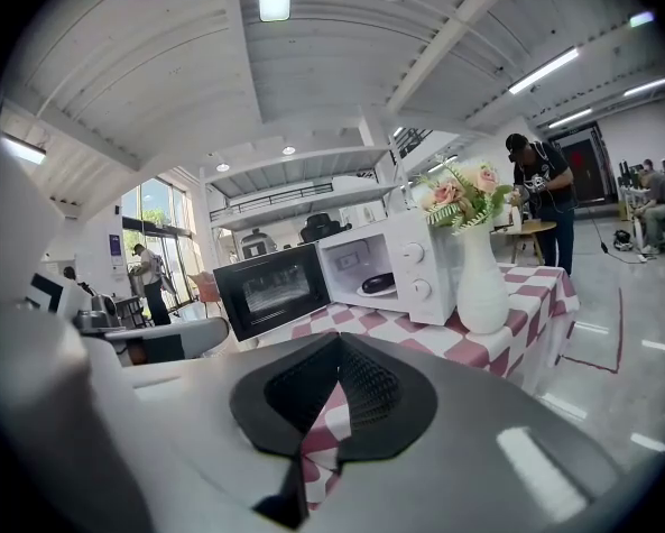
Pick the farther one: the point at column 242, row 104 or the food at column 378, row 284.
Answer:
the point at column 242, row 104
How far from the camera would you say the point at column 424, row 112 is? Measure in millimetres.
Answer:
1964 mm
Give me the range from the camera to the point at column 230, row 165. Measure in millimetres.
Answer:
4145 mm
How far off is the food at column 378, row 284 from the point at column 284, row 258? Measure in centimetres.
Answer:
31.3 cm
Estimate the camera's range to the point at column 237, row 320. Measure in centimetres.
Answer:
47.6 cm
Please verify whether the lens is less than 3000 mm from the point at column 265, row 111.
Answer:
yes
